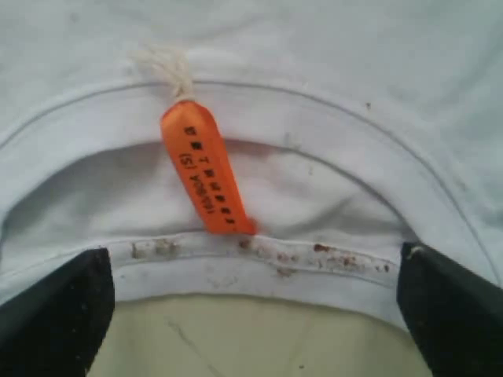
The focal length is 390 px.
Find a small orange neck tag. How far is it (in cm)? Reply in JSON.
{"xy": [200, 168], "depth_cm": 11.9}
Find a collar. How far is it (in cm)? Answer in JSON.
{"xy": [259, 271], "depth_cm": 14.7}
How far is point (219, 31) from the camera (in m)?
0.121
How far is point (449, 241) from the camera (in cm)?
13.5
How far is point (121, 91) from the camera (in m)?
0.129
